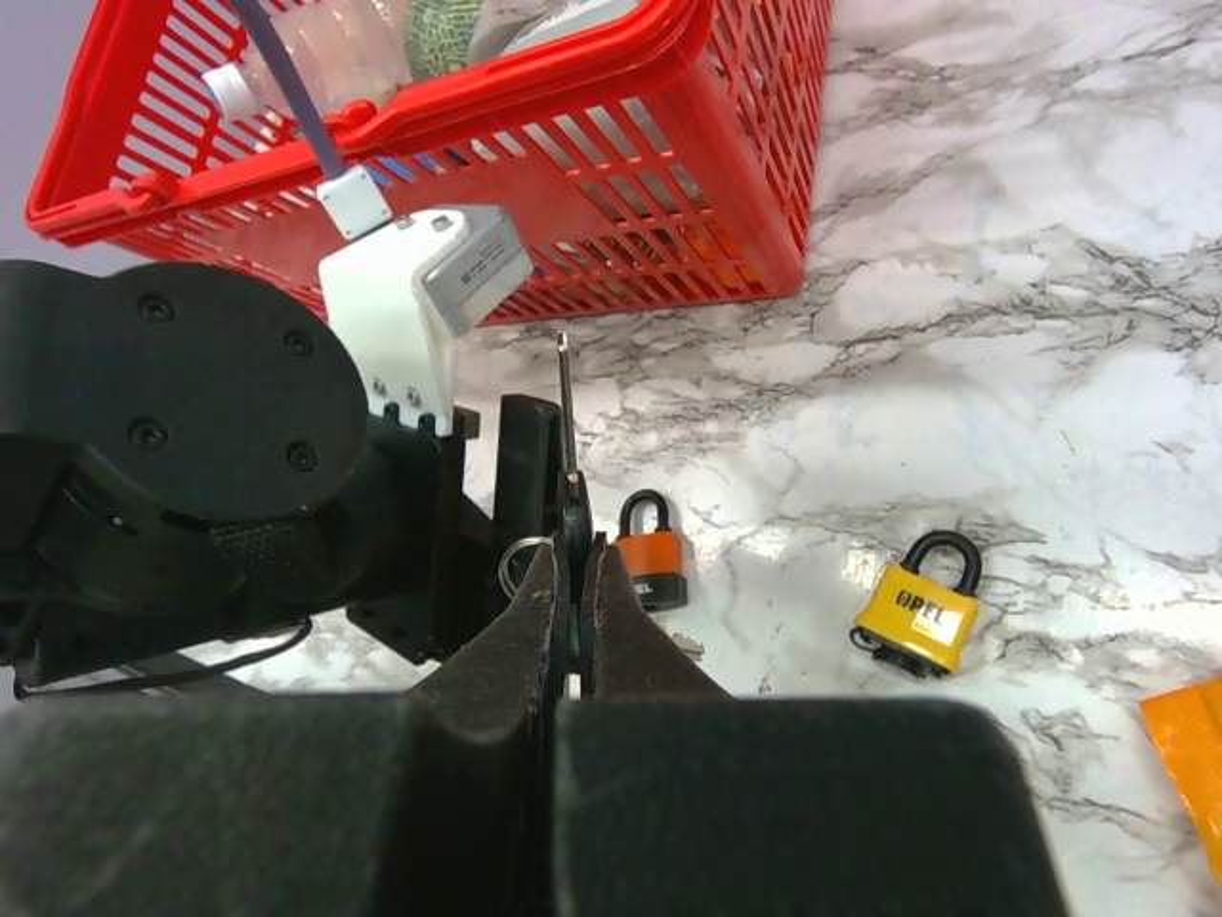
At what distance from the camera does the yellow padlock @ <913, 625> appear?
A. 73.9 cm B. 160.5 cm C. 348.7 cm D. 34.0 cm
D.
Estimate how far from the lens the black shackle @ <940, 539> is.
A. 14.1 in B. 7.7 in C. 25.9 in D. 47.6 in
A.
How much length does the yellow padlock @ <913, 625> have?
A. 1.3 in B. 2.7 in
B.
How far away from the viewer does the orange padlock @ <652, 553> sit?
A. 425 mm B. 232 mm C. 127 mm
A.
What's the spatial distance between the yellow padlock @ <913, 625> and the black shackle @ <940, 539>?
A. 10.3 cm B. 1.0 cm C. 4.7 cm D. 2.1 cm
C.
